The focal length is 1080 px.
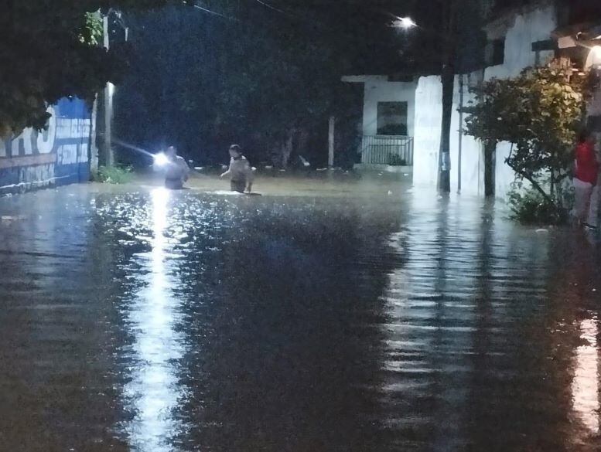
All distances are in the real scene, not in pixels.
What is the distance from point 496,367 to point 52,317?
4354 mm

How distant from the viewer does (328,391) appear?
791 cm

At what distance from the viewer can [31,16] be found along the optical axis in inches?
706

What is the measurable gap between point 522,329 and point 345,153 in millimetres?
37314

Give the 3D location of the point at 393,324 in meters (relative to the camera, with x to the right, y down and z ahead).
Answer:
(0.90, 0.95, 10.44)

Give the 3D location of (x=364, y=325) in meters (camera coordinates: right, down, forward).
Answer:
(0.62, 0.96, 10.35)

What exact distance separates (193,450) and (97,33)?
2311 cm

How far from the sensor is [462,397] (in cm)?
782

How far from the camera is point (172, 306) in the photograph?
36.4 feet

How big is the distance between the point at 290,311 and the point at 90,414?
159 inches

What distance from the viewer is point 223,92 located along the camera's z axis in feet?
144

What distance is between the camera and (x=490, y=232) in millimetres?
18703

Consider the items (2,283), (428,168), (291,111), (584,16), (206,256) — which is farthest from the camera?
(291,111)

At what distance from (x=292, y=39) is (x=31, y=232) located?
89.6ft

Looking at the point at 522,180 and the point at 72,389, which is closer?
the point at 72,389

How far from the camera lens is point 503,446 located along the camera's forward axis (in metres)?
6.69

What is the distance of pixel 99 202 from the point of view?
77.9 feet

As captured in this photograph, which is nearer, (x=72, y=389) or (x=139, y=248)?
(x=72, y=389)

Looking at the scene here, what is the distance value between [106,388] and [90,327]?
7.26 ft

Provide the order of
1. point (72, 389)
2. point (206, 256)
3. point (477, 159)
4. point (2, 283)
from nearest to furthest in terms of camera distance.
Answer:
point (72, 389)
point (2, 283)
point (206, 256)
point (477, 159)

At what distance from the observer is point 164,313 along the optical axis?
10.7m

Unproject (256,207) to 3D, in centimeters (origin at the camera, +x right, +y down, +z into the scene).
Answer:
(-95, -40, 2331)
